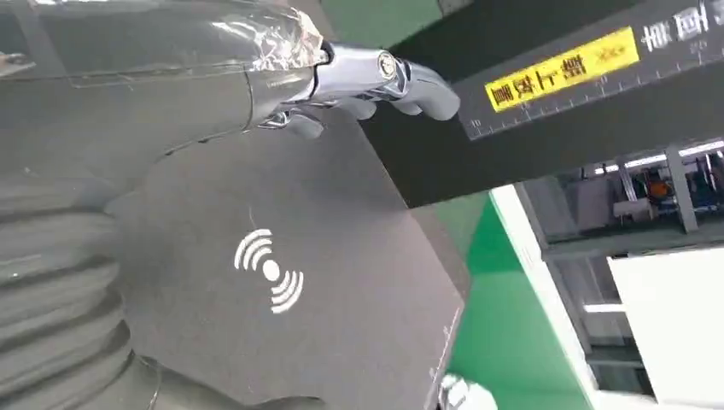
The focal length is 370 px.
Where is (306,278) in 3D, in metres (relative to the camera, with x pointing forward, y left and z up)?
(0.241, 0.040, -0.047)

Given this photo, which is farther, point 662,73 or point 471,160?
point 471,160

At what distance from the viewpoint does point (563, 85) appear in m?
0.23

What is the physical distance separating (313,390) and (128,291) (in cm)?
12.5

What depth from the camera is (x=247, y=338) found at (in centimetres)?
20.0

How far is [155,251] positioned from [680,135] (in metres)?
0.30

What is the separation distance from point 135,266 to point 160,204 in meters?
0.03

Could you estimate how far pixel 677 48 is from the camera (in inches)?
7.74

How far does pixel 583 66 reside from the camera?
0.722ft

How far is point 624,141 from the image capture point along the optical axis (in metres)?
0.23

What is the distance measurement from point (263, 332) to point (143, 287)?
0.07 meters

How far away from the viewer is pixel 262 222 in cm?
22.3

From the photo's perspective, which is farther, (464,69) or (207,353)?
(464,69)

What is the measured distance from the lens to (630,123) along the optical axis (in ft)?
0.74

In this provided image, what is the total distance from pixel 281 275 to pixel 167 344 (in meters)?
0.07

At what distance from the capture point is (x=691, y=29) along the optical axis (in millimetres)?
190

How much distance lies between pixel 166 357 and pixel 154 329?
14 millimetres

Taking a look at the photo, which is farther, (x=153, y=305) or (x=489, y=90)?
(x=489, y=90)

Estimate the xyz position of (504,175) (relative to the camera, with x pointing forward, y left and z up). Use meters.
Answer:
(0.286, -0.107, 0.024)

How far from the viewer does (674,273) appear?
2110 millimetres

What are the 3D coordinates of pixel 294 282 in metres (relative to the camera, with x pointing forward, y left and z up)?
(0.232, 0.047, -0.048)
